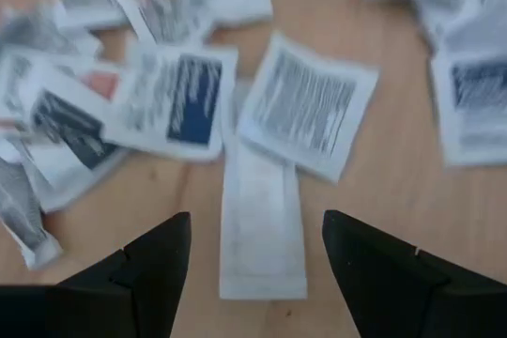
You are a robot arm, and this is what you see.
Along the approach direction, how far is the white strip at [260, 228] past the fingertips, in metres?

About 0.016 metres along the axis.

